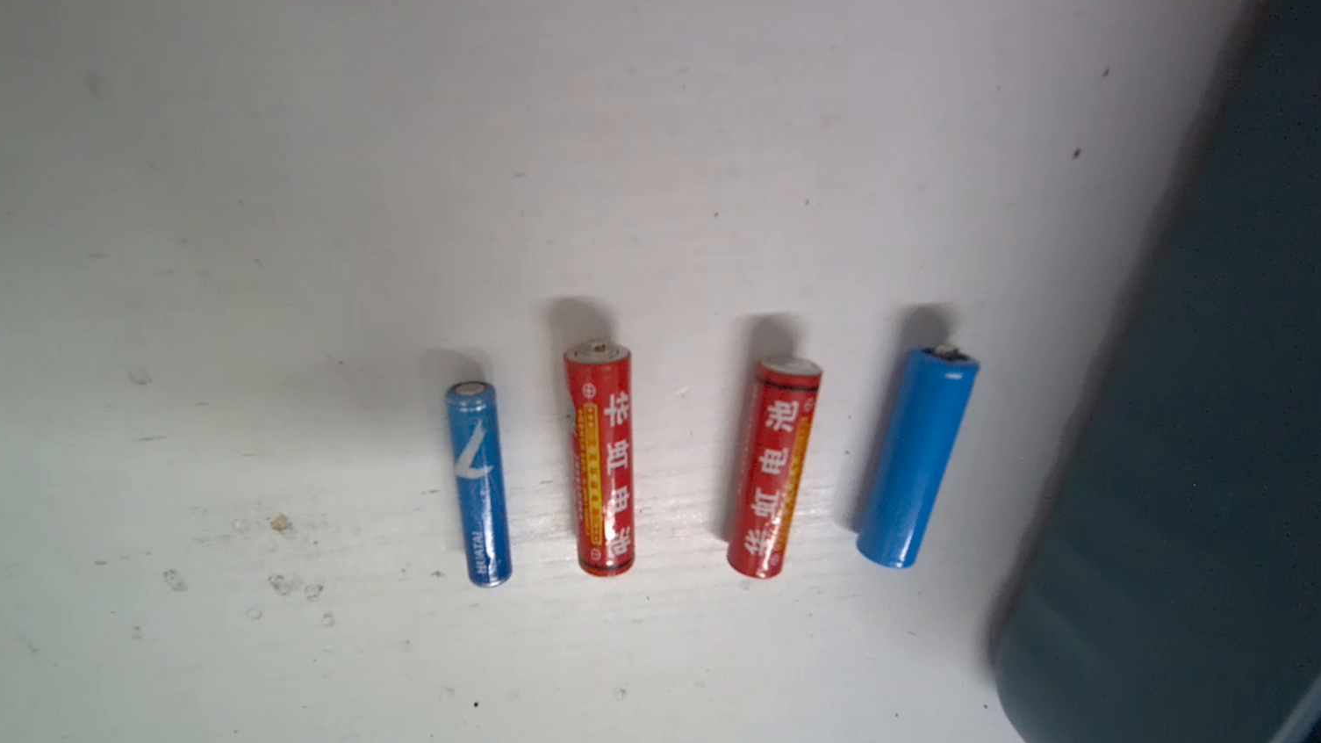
<question>Please estimate how far the red battery at <785, 377> lies from the blue battery at <937, 384>. (in metres)</question>
<answer>0.03</answer>
<question>How long would the blue battery at <937, 384> be if I held it up to a ruler in metres?</question>
<answer>0.05</answer>
